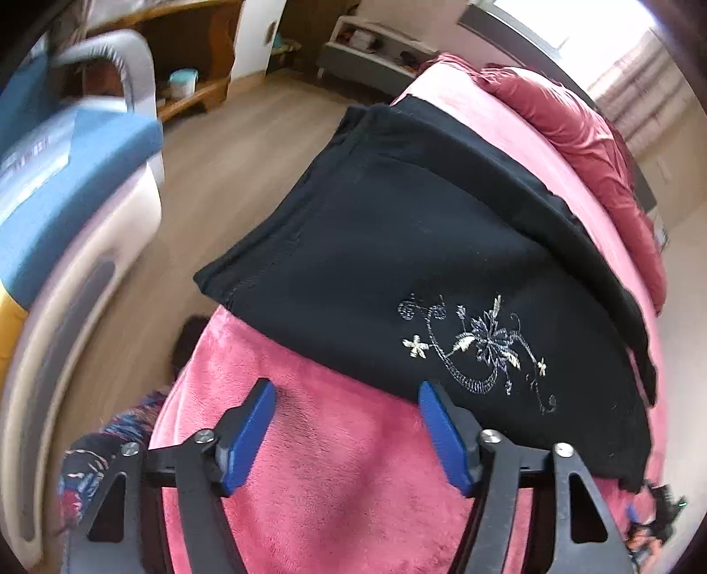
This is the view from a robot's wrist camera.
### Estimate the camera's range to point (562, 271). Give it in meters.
0.222 meters

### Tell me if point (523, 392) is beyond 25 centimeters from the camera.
No

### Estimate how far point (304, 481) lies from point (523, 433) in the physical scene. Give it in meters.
0.140 meters

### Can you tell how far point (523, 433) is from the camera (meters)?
0.139 meters

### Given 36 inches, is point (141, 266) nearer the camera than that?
Yes

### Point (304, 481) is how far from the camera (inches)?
4.2 inches

